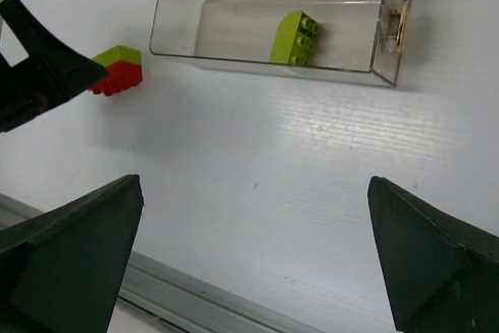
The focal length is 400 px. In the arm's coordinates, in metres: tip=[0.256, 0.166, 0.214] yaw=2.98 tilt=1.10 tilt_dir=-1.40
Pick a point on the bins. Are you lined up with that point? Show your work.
Bins: pixel (219, 26)
Spot straight below the gripper: (400, 185)
Error right in the picture: about -0.177 m
Error up in the picture: about 0.166 m
Picture right, in the arm's axes = (cos(yaw), sin(yaw)) = (cos(2.98), sin(2.98)) = (-0.987, 0.161)
Picture up, in the arm's axes = (-sin(yaw), cos(yaw)) = (-0.161, -0.987)
Move = error right * picture right + error up * picture up = -0.177 * (-0.987, 0.161) + 0.166 * (-0.161, -0.987) = (0.148, -0.192) m
New position = tip + move = (0.256, 0.166) + (0.148, -0.192) = (0.404, -0.026) m
Length of the move = sqrt(0.148^2 + (-0.192)^2) = 0.242 m
Lined up (within 0.02 m)? 0.242 >= 0.02, so no
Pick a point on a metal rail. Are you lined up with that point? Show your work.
Metal rail: pixel (240, 322)
Spot straight below the gripper: (400, 185)
Error right in the picture: about -0.157 m
Error up in the picture: about -0.131 m
Picture right, in the arm's axes = (cos(yaw), sin(yaw)) = (cos(2.98), sin(2.98)) = (-0.987, 0.161)
Picture up, in the arm's axes = (-sin(yaw), cos(yaw)) = (-0.161, -0.987)
Move = error right * picture right + error up * picture up = -0.157 * (-0.987, 0.161) + (-0.131) * (-0.161, -0.987) = (0.176, 0.104) m
New position = tip + move = (0.256, 0.166) + (0.176, 0.104) = (0.432, 0.270) m
Length of the move = sqrt(0.176^2 + 0.104^2) = 0.204 m
Lined up (within 0.02 m)? 0.204 >= 0.02, so no
